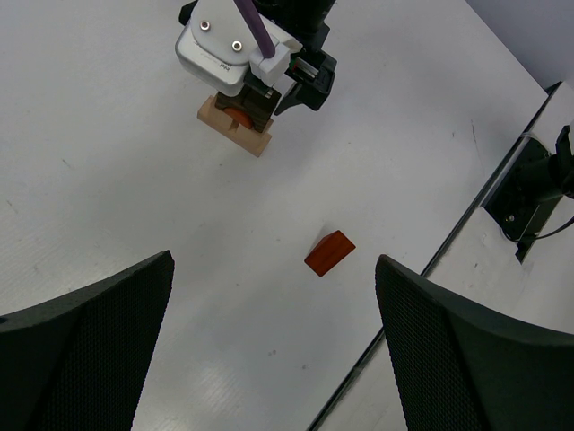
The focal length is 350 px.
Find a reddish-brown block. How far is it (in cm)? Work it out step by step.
Location: (335, 246)
Opposite edges: (313, 269), (346, 236)
Size in pixels = √((346 - 313)² + (269 - 236)²) = 47 px
Actual size ≈ 5.8 cm
Depth = focal length · actual size / size in pixels = 350 · 5.8 / 47 = 43.2 cm
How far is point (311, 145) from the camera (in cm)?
47.0
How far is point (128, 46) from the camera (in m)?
0.422
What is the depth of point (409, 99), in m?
0.550
